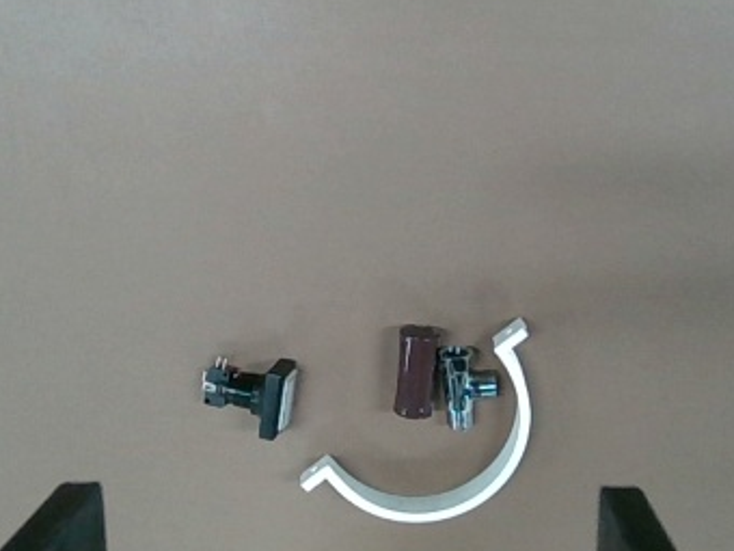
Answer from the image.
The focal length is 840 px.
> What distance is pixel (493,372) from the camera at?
about 60.6 centimetres
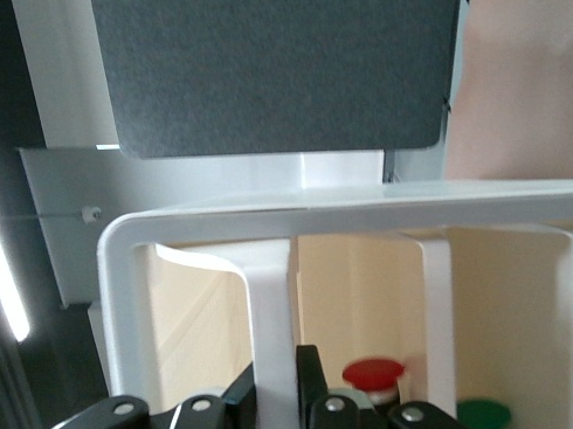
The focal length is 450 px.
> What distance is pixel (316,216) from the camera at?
about 18.0 centimetres
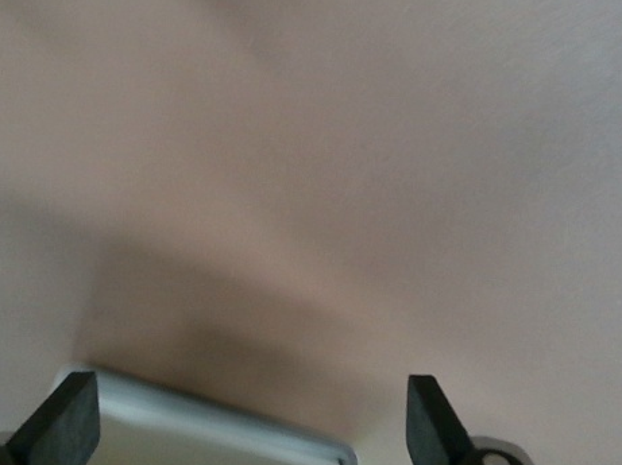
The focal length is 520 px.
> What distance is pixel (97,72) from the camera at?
about 26.4 centimetres
